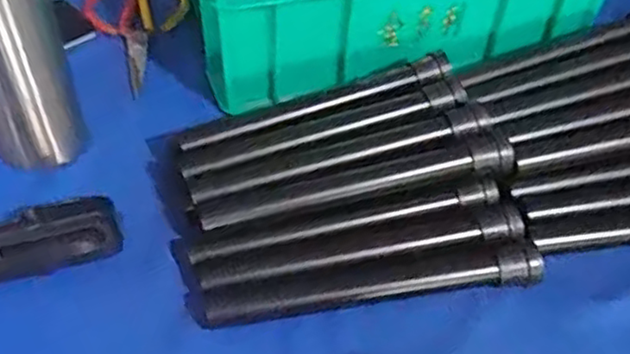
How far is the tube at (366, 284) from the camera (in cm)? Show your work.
Opposite edges: (189, 309), (543, 259)
True size: about 26.0 cm
Size in the image = sqrt((543 - 189)^2 + (309 - 259)^2) = 358 px
Focal length: about 680 px
Distance = focal length * true size / size in the image = 680 * 26.0 / 358 = 49.4 cm
